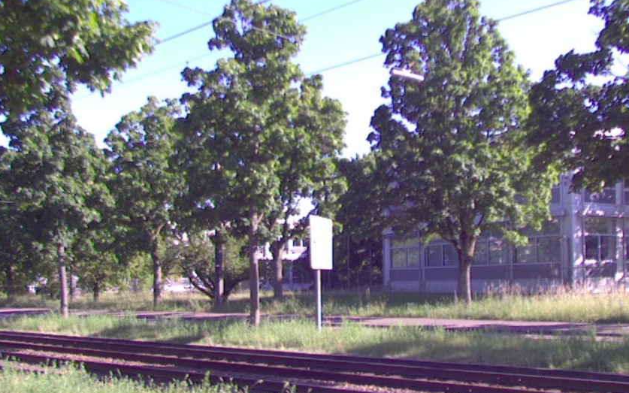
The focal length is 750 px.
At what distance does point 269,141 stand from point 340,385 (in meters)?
9.44

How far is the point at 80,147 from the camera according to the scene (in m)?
29.1

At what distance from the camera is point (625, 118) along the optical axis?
12.9m

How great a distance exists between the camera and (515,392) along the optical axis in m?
10.5

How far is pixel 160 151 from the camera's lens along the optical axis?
46524 millimetres

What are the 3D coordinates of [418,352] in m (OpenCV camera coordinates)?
(2.22, 3.21, 15.61)

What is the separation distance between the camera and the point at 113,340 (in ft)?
75.2

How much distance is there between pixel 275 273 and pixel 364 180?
22.4 m

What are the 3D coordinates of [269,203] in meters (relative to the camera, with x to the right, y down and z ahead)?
(-1.17, 0.20, 20.21)

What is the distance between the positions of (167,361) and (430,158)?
15611 mm

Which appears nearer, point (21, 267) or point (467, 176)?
point (467, 176)

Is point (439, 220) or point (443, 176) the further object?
point (439, 220)

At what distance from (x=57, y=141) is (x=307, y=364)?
59.8 feet

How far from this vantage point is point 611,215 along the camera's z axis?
1611 inches

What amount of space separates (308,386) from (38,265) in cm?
4717

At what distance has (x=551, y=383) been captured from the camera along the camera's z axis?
11679mm

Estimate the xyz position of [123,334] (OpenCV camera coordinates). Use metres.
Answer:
(-6.03, 4.27, 23.87)

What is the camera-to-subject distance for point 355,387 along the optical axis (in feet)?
39.6

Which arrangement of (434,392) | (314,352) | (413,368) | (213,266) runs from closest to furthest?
1. (434,392)
2. (413,368)
3. (314,352)
4. (213,266)

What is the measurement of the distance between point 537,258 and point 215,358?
28.3 metres

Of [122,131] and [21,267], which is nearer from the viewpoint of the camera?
[122,131]

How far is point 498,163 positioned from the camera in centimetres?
3196

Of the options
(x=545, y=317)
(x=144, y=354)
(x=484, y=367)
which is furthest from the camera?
(x=545, y=317)
